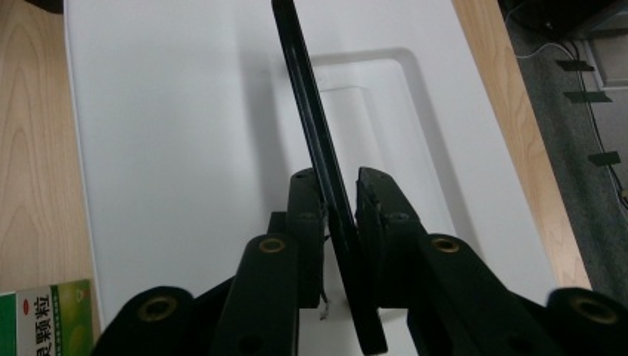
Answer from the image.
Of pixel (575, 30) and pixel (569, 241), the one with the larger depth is pixel (575, 30).
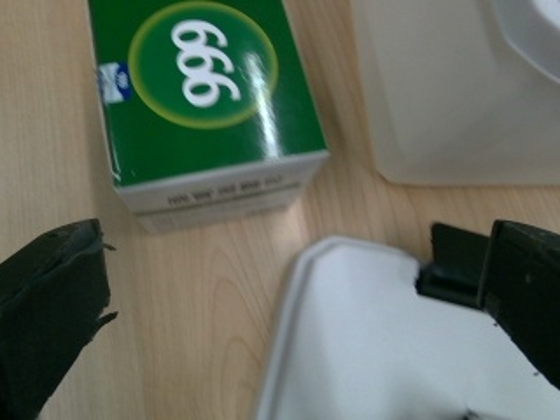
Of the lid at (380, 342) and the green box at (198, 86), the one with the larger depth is the lid.
